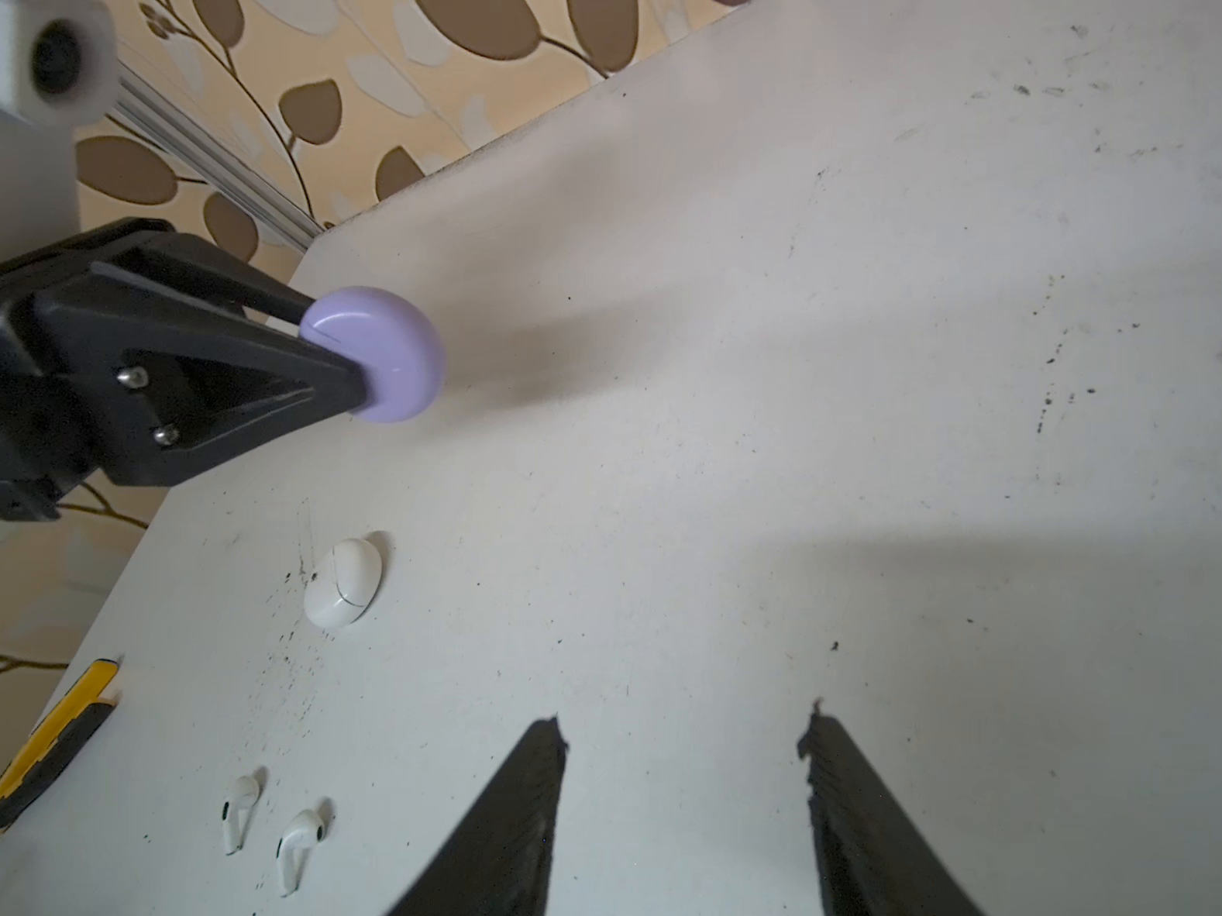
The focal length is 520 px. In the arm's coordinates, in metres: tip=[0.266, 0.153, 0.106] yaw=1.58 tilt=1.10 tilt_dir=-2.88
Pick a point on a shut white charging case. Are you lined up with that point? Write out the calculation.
Shut white charging case: pixel (343, 583)
Spot straight below the gripper: (812, 775)
Gap right in the image ≈ -0.253 m
Gap up in the image ≈ 0.096 m
Image right, in the arm's axes = (cos(yaw), sin(yaw)) = (cos(1.58), sin(1.58)) = (-0.009, 1.000)
Image up, in the arm's axes = (-sin(yaw), cos(yaw)) = (-1.000, -0.009)
Move = gap right · image right + gap up · image up = -0.253 · (-0.009, 1.000) + 0.096 · (-1.000, -0.009) = (-0.094, -0.254) m
Target = tip + move = (0.266, 0.153) + (-0.094, -0.254) = (0.172, -0.101) m
Distance to move = √((-0.094)² + (-0.254)²) = 0.271 m
Lined up (within 0.02 m)? 0.271 ≥ 0.02, so no
